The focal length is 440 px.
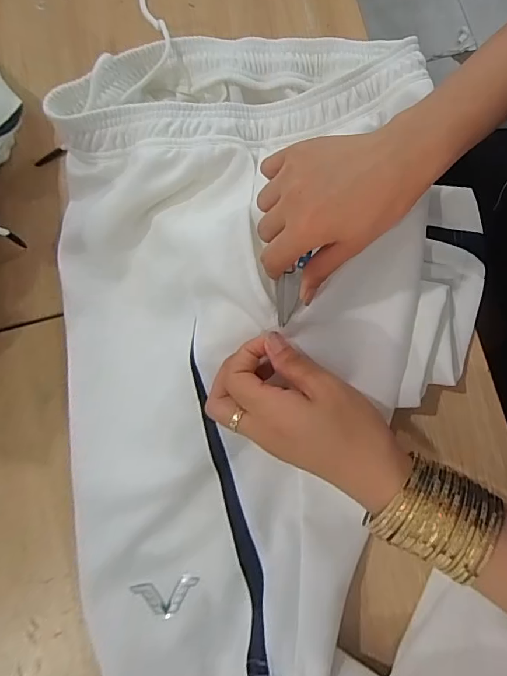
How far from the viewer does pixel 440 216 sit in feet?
1.084

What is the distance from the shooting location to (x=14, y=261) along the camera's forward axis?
0.425 meters

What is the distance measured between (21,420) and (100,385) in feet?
0.256

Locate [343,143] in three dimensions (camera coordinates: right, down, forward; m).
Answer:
(0.057, -0.124, 0.248)

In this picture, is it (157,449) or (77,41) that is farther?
(77,41)

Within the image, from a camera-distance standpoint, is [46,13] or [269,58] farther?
[46,13]

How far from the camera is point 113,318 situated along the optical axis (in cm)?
38.4

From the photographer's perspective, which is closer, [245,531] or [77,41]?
[245,531]

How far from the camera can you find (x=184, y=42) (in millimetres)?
349

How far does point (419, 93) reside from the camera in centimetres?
31.1

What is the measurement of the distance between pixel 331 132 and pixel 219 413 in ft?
0.771

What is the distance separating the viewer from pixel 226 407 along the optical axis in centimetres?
30.9

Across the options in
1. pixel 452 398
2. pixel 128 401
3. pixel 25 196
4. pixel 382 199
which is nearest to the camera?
pixel 382 199

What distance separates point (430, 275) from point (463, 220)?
5.6 centimetres

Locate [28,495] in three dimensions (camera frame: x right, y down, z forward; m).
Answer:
(-0.155, 0.102, 0.418)

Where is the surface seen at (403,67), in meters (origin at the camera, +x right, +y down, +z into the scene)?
(0.126, -0.232, 0.310)

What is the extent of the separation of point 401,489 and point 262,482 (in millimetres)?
127

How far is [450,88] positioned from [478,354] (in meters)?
0.206

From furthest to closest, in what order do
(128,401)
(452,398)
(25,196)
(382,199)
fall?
(25,196) > (128,401) > (452,398) > (382,199)

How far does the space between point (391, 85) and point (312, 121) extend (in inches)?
2.96

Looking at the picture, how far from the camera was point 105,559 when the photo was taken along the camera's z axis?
383 millimetres

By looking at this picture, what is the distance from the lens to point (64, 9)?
427mm

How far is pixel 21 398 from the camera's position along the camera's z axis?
0.421 meters
